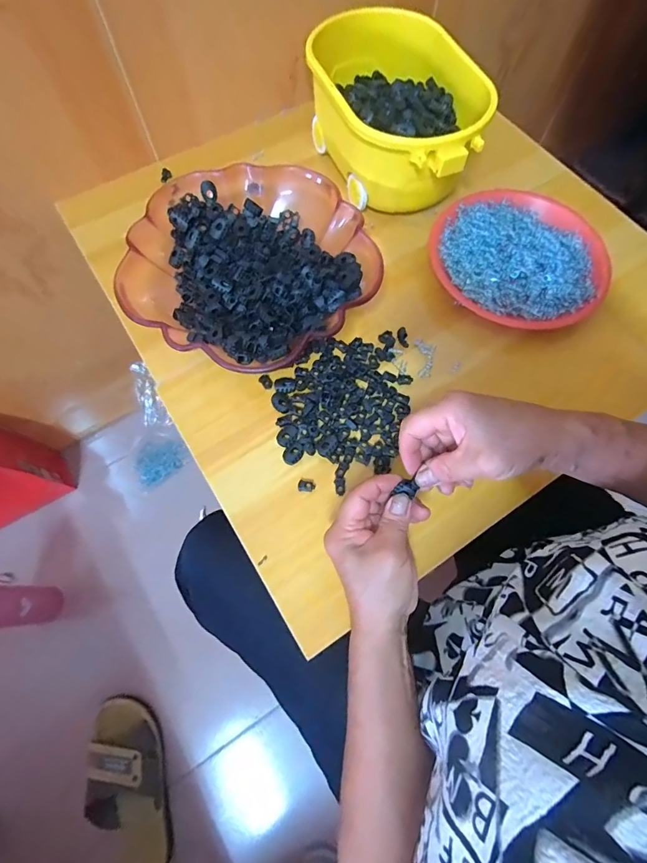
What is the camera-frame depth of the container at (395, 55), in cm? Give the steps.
Edge pixels: (401, 8), (401, 213)
Physical size across the line of sight ≈ 24.0 cm
Apparent size = 213 - 8 = 205 px
Focal length ≈ 400 px
Depth = focal length · physical size / apparent size = 400 · 24.0 / 205 = 46.8 cm
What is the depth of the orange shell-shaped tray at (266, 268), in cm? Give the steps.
Edge pixels: (116, 270), (384, 270)
Physical size across the line of sight ≈ 28.5 cm
Apparent size = 384 - 116 = 268 px
Depth = focal length · physical size / apparent size = 400 · 28.5 / 268 = 42.5 cm
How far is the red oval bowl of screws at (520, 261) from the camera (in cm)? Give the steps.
Edge pixels: (430, 257), (610, 257)
Physical size across the line of sight ≈ 20.4 cm
Apparent size = 610 - 430 = 180 px
Depth = focal length · physical size / apparent size = 400 · 20.4 / 180 = 45.3 cm
